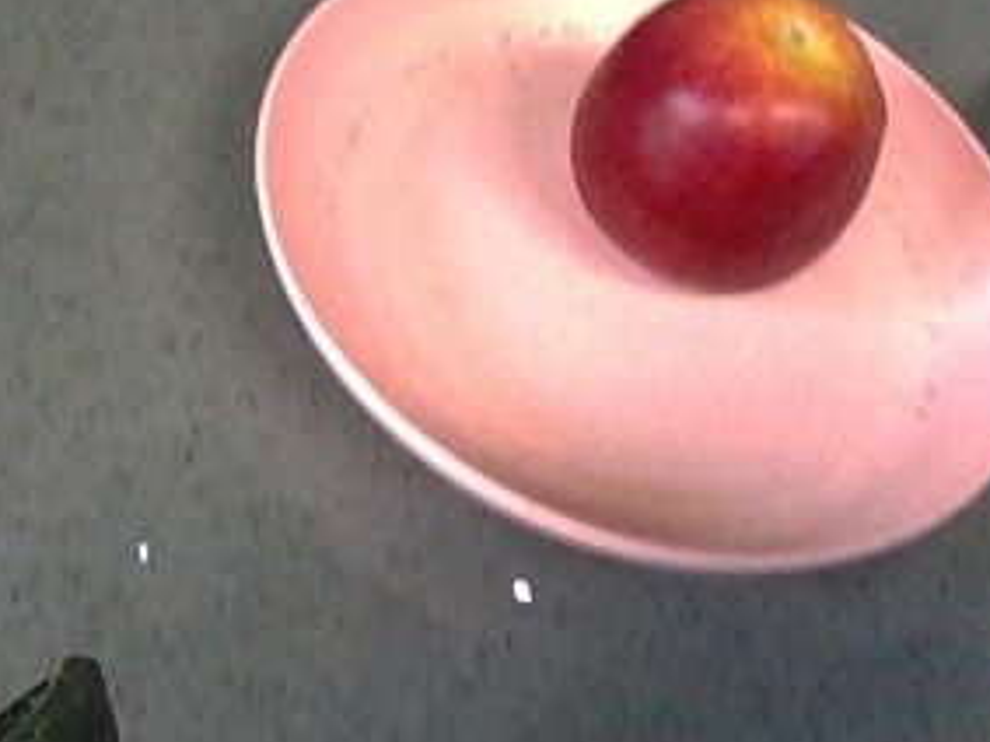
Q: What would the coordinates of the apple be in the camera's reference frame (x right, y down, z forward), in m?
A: (0.048, -0.075, 0.348)
